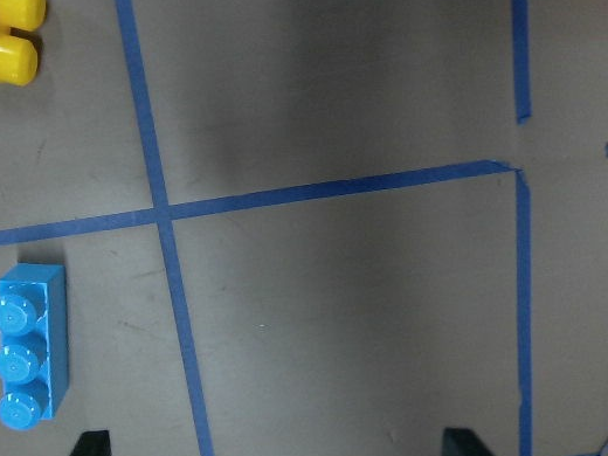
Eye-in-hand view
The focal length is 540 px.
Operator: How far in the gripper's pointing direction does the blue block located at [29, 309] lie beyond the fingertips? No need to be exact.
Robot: 16 cm
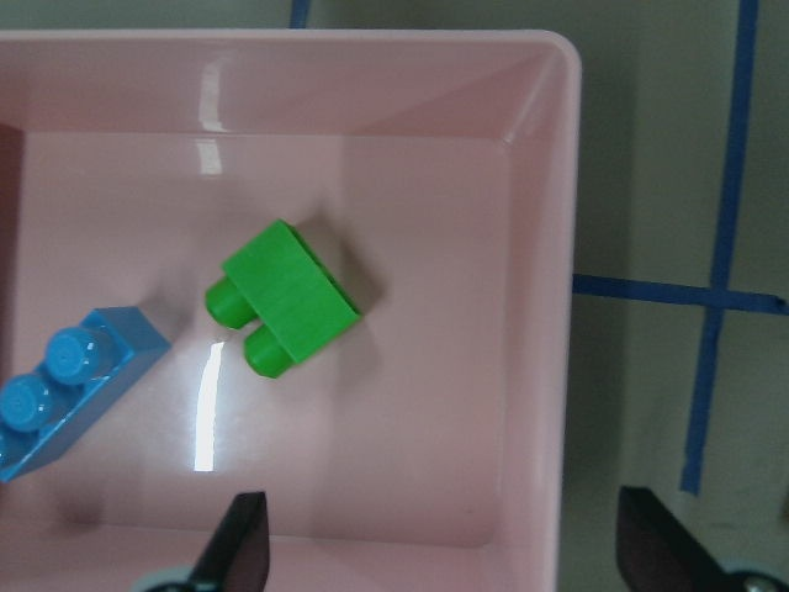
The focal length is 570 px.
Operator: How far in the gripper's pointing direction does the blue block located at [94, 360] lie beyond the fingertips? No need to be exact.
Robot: 10 cm
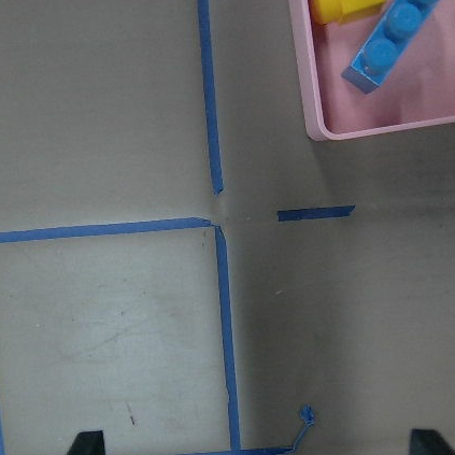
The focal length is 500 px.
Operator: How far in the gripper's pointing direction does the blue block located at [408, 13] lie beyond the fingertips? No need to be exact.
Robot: 26 cm
